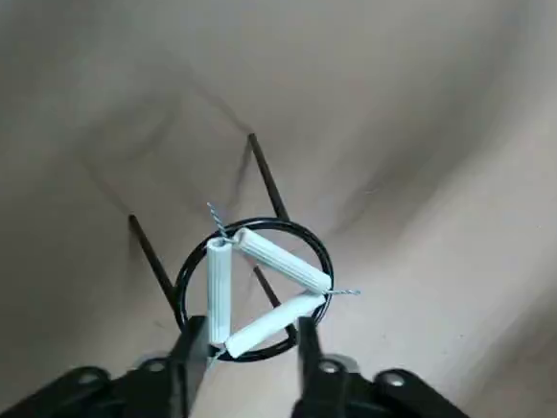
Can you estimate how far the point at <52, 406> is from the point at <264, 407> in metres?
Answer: About 0.337 meters
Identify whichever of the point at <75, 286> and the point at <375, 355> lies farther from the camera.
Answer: The point at <375, 355>
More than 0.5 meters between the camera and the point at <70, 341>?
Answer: No
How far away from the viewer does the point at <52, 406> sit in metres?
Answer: About 0.089 meters
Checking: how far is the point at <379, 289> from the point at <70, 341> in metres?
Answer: About 0.283 meters
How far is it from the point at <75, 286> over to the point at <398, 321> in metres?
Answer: About 0.315 meters
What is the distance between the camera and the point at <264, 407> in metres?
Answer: About 0.383 meters
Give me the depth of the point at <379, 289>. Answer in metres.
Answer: About 0.375 meters
